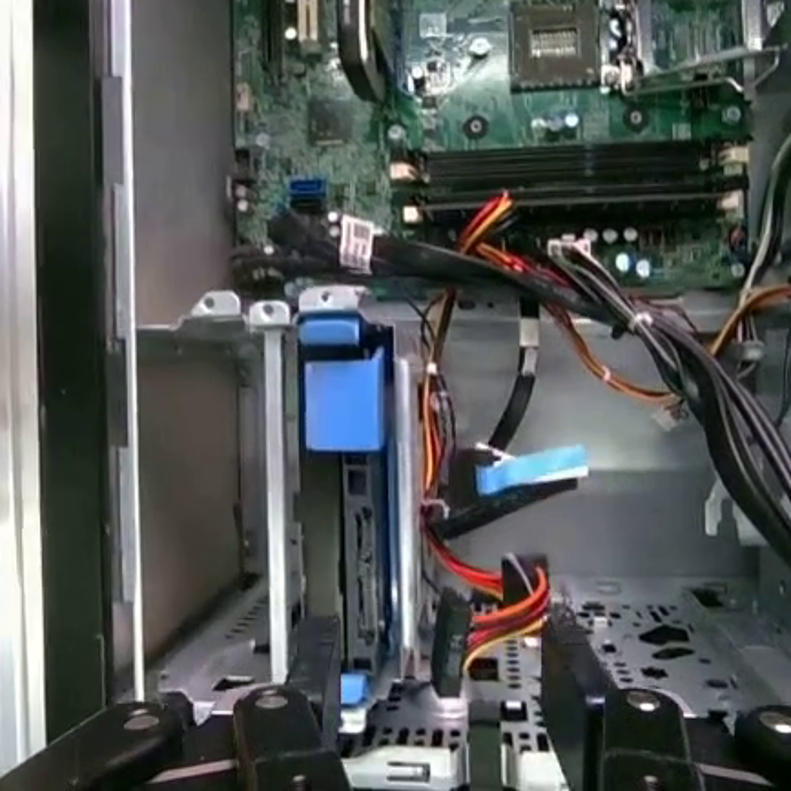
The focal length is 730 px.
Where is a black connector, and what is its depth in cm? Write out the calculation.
Pixel: (451, 636)
Edges: (443, 697), (457, 590)
Apparent span = sqrt((457 - 443)**2 + (697 - 590)**2) = 108 px
Real span ~ 2.7 cm
Distance from the camera = focal length * real span / apparent span = 730 * 2.7 / 108 = 18.3 cm
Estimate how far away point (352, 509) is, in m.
0.216
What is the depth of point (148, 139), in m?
0.274
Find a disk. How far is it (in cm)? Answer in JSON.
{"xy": [359, 536], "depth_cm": 21.7}
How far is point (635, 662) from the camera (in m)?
0.278
